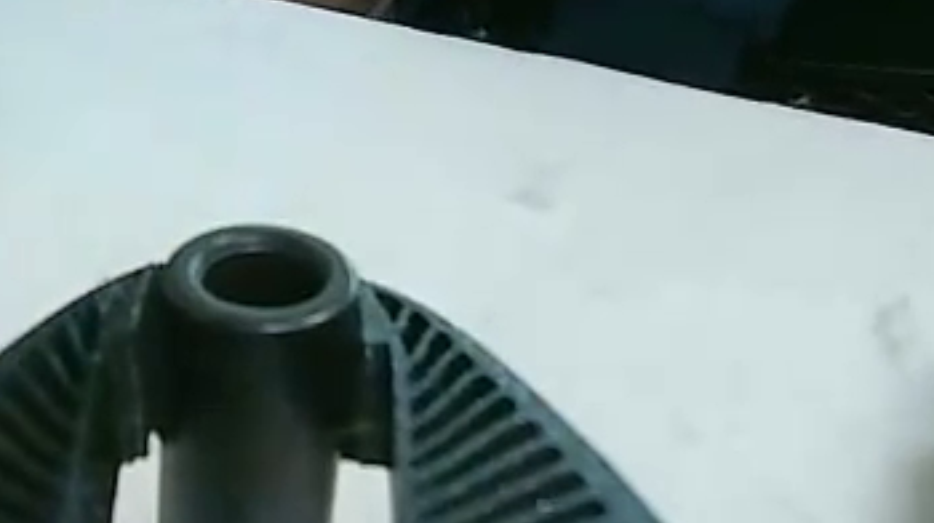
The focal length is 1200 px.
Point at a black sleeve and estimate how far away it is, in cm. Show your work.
Pixel: (249, 433)
Endpoints: (156, 416), (358, 422)
Span in pixels = √((358 - 156)² + (422 - 416)²) = 202 px
Physical span ≈ 2.2 cm
Depth = focal length · physical span / span in pixels = 1200 · 2.2 / 202 = 13.1 cm
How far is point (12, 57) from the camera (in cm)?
48.8
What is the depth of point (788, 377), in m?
0.32
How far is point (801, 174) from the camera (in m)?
0.41
